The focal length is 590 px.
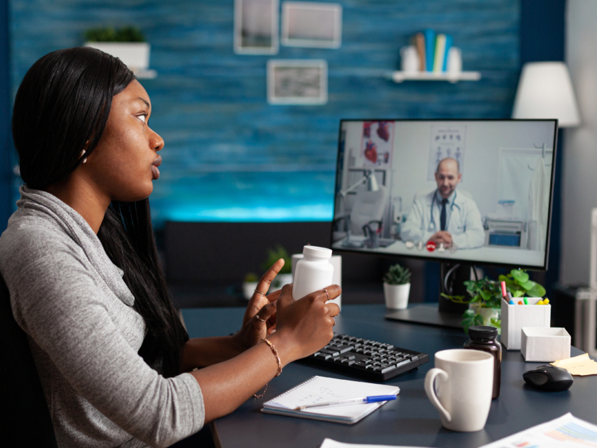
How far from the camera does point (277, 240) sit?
3871 mm

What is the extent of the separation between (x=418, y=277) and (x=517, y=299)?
2.18m

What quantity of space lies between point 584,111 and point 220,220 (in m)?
2.60

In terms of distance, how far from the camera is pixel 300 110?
13.5 ft

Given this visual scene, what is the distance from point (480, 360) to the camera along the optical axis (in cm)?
85

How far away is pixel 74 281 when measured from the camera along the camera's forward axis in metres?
0.83

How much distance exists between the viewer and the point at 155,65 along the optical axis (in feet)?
12.9

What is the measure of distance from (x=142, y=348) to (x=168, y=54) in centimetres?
317

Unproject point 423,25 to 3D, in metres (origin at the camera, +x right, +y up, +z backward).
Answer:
(0.87, 1.39, -4.15)

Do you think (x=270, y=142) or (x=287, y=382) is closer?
(x=287, y=382)

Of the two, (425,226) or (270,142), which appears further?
(270,142)

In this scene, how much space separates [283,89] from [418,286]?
1.65 meters

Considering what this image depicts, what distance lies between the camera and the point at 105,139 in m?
1.02

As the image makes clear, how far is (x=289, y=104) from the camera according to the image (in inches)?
161

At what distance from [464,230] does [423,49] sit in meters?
2.87

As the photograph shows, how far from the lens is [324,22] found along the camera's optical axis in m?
4.05

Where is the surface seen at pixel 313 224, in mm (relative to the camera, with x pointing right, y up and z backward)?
(101, 0, -3934)

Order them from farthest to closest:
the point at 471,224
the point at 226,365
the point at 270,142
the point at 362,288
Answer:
the point at 270,142, the point at 362,288, the point at 471,224, the point at 226,365

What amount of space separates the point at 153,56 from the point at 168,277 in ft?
4.84

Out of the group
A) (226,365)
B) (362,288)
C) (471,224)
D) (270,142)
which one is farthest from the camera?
(270,142)

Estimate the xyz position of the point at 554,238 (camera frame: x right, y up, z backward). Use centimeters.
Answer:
(191, -11, -446)

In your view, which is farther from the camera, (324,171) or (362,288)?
(324,171)

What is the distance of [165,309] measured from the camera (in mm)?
1216
